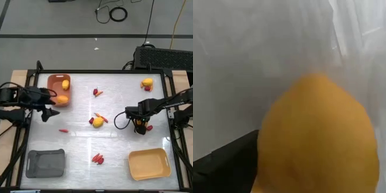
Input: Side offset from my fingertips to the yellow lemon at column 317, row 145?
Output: left: 0.007 metres
